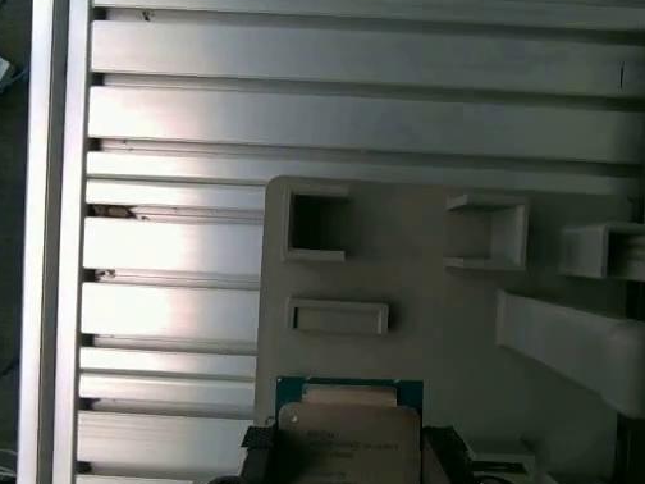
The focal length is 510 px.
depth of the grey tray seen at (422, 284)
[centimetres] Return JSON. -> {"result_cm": 29.9}
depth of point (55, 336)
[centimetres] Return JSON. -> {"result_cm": 30.7}
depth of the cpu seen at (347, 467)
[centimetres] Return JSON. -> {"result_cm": 14.6}
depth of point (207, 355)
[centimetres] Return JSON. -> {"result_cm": 30.6}
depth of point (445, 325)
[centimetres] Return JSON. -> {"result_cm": 29.9}
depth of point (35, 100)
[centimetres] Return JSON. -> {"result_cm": 30.4}
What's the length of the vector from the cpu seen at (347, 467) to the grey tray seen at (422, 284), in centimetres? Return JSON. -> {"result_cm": 16.7}
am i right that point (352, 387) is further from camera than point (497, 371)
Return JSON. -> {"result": false}
